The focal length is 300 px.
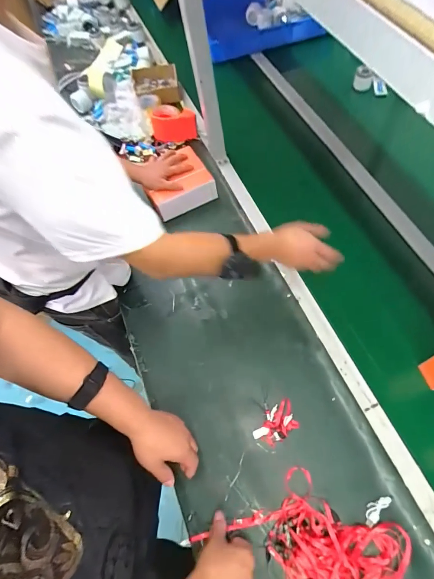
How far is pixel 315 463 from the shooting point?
1.826 ft

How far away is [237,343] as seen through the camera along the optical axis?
2.276 ft

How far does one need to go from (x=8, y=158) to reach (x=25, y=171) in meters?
0.019

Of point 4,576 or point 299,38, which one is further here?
point 299,38

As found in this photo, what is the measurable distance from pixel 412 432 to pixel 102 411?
0.688 meters

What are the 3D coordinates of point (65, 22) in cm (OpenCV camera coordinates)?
(-64.5, -116.5, 156.2)

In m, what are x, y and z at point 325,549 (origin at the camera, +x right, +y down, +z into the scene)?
(0.181, 0.434, 0.450)

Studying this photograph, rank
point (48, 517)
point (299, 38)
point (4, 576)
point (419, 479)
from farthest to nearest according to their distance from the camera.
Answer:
point (299, 38), point (419, 479), point (48, 517), point (4, 576)

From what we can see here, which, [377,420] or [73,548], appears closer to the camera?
[73,548]

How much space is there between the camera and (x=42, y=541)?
0.265 meters

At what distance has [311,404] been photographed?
1.988ft

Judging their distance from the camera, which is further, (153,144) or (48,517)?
(153,144)

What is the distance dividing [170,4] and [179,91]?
314mm

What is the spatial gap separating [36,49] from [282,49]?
1.063m

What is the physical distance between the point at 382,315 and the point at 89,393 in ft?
2.594

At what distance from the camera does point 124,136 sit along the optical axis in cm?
117.4

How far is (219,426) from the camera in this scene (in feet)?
2.066

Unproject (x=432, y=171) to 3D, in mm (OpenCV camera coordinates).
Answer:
(885, -471, 1184)

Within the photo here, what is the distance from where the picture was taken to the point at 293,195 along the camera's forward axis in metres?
1.689

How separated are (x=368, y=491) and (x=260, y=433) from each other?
228 mm

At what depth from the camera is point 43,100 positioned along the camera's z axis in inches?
15.69

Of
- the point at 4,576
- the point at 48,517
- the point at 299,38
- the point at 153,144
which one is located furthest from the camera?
the point at 299,38

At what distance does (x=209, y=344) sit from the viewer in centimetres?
71.0
